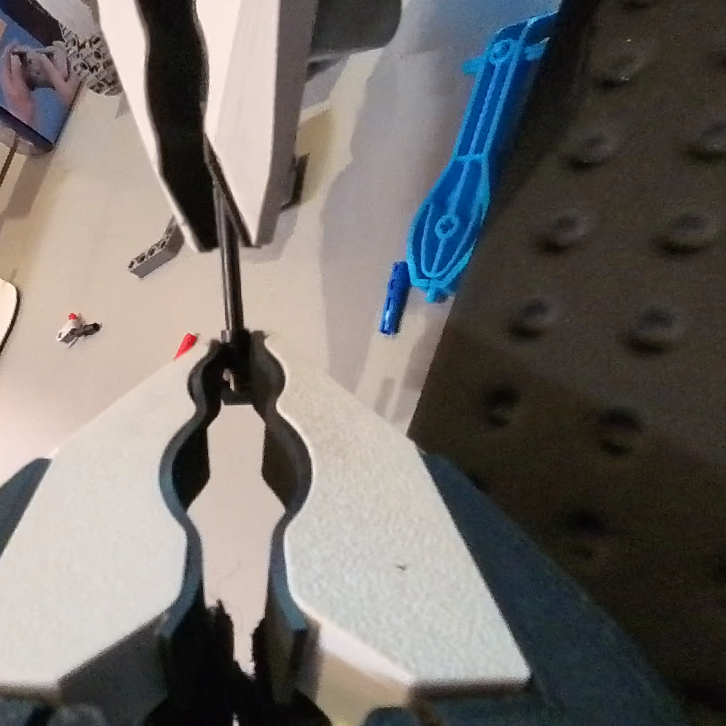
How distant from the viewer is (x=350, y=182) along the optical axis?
0.774ft

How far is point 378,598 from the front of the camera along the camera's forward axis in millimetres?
72

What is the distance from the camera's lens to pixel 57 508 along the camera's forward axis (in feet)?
0.250

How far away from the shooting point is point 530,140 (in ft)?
0.565

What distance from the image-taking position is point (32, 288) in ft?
1.244

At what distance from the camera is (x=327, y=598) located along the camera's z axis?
0.231 feet

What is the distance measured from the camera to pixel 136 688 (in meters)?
0.062

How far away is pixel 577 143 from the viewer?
0.164 meters

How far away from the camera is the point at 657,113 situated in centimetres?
15.6

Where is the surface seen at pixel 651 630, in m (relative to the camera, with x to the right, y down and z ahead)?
(0.049, 0.048, 0.116)

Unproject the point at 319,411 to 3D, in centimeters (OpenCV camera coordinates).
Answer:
(-0.9, 0.9, 10.5)

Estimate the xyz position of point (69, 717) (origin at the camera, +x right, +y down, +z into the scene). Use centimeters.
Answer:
(-2.9, 3.5, 5.2)
